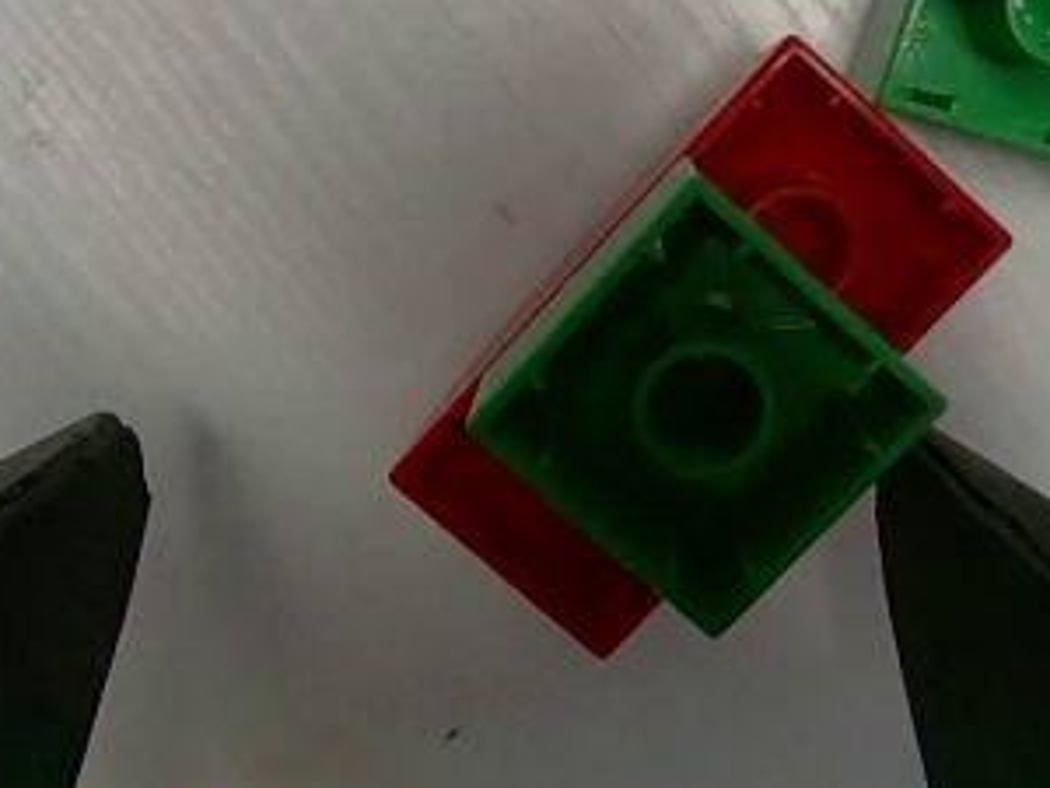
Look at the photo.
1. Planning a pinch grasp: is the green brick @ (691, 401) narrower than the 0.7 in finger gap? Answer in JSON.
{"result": false}
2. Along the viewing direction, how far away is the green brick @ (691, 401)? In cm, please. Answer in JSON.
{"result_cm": 12.8}
